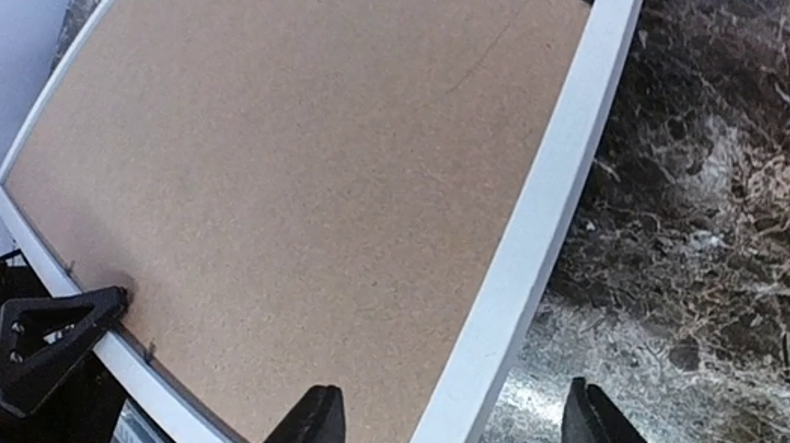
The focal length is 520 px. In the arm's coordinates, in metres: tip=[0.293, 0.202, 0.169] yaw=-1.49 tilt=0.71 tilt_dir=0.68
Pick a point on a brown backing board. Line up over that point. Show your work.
Brown backing board: at (287, 140)
Where the gripper would land: (599, 291)
Gap right in the picture ≈ -0.113 m
Gap up in the picture ≈ 0.069 m
Picture right, in the arm's axes = (cos(yaw), sin(yaw)) = (cos(-1.49), sin(-1.49)) = (0.081, -0.997)
Picture up, in the arm's axes = (-sin(yaw), cos(yaw)) = (0.997, 0.081)
Move = gap right × picture right + gap up × picture up = -0.113 × (0.081, -0.997) + 0.069 × (0.997, 0.081) = (0.060, 0.118) m
New position = tip + move = (0.293, 0.202) + (0.060, 0.118) = (0.353, 0.320) m
Length of the move = √(0.060² + 0.118²) = 0.132 m
Lined up to begin with (within 0.02 m)? 0.132 ≥ 0.02, so no
